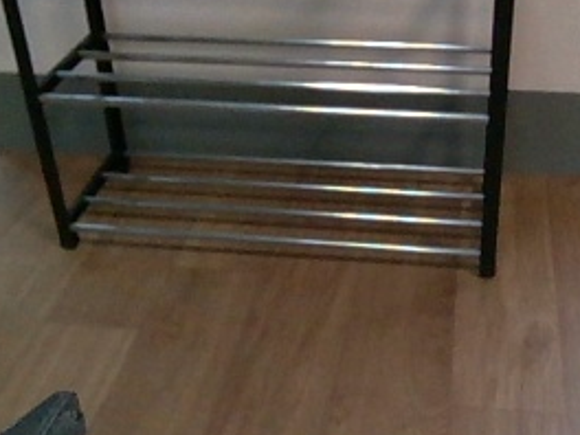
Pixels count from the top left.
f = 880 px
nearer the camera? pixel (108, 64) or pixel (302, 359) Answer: pixel (302, 359)
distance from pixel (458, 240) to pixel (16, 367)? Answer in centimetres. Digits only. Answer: 49.4
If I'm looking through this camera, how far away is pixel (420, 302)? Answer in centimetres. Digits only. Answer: 91.4
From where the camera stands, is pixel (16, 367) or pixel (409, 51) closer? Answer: pixel (16, 367)
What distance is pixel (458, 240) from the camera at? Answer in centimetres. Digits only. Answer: 101.0
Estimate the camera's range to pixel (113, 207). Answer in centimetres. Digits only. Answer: 113.2
